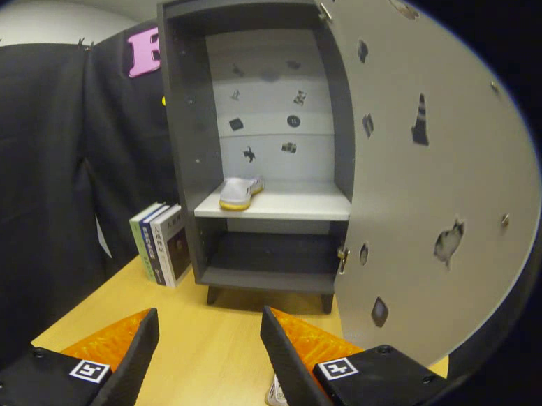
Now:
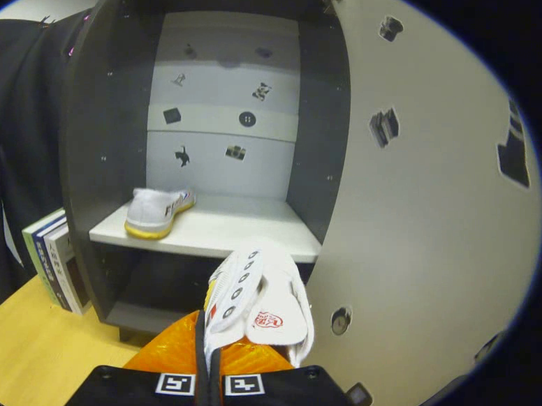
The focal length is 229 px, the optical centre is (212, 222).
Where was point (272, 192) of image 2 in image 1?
[321, 175]
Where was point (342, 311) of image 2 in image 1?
[364, 246]
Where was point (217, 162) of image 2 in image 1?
[276, 157]
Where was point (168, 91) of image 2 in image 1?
[229, 105]
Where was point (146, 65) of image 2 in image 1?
[206, 86]
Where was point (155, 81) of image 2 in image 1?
[216, 98]
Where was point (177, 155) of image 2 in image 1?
[245, 154]
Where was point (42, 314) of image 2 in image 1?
[140, 289]
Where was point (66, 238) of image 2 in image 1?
[171, 220]
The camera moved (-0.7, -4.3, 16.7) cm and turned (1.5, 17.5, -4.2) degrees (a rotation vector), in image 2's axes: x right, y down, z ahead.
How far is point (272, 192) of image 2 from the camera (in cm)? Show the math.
In image 1: (321, 175)
Lens distortion: too large to triangulate
Depth by eye ≈ 53.0 cm
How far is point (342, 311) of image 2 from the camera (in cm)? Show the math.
In image 1: (364, 246)
Lens distortion: too large to triangulate
Depth by eye ≈ 21.8 cm
